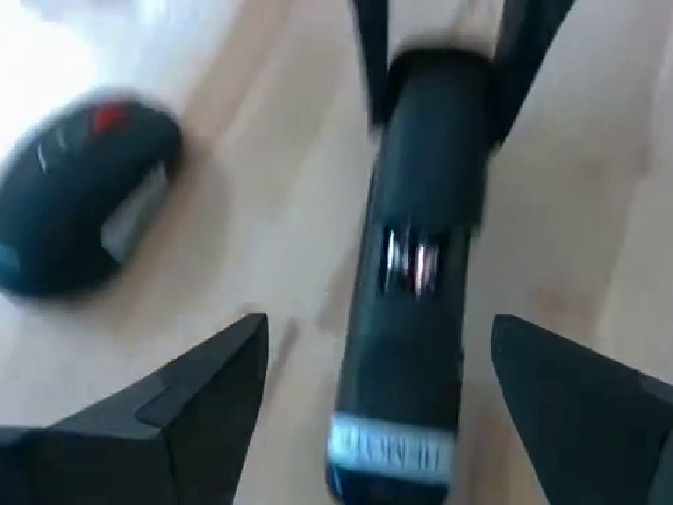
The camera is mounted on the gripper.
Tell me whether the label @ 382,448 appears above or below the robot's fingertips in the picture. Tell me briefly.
In the picture, the label @ 382,448 is below the robot's fingertips.
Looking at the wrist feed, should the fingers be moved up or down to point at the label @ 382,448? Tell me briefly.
Camera frame says down.
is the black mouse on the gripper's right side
no
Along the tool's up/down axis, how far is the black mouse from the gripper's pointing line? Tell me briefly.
Should be 0.020 m up.
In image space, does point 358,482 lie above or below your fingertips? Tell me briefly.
Point 358,482 appears below the fingertips in the camera image.
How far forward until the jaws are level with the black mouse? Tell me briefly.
I'd say 0.078 m.
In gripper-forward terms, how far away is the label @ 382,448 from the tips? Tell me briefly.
Estimated 0.019 m.
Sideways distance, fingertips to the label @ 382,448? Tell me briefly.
0.004 m right, more or less.
